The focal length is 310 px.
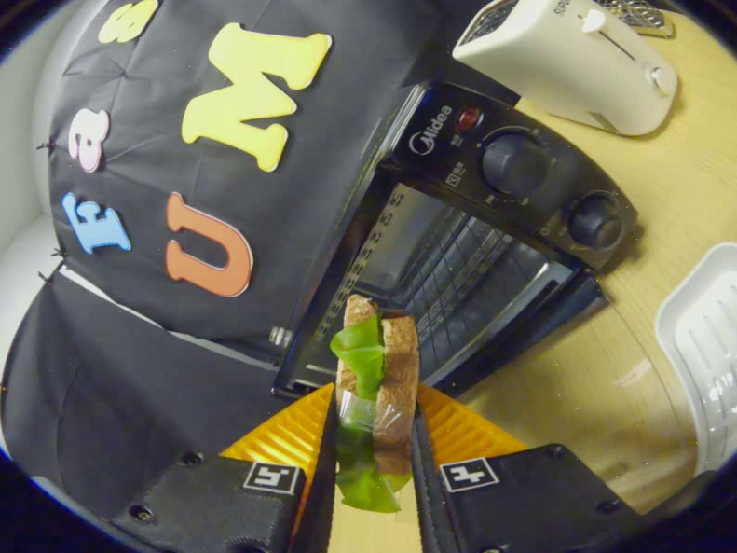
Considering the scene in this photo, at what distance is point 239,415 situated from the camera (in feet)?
2.794

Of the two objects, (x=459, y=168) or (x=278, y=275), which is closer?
(x=459, y=168)

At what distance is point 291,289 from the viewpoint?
2.670 ft

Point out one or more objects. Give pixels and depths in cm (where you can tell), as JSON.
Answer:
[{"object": "table", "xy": [692, 195]}, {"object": "white toaster", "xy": [566, 55]}, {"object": "oven", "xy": [506, 195], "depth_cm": 14.5}, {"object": "white ribbed tray", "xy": [730, 344]}]

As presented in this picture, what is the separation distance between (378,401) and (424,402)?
21 mm

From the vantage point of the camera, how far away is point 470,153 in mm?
132

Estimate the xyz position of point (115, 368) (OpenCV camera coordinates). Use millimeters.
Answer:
(-932, 401, 756)

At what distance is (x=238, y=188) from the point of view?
0.640m

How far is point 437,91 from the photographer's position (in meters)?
0.111

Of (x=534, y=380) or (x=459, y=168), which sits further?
(x=534, y=380)

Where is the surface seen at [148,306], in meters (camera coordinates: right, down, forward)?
(-0.859, 0.141, 0.938)

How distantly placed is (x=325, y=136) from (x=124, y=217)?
0.726m

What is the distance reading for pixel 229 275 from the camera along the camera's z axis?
0.808 meters

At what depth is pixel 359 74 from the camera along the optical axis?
448 mm

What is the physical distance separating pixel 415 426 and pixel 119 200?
103.1 cm

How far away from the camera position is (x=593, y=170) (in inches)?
5.24

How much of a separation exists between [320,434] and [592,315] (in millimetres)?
205

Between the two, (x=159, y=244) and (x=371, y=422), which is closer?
(x=371, y=422)
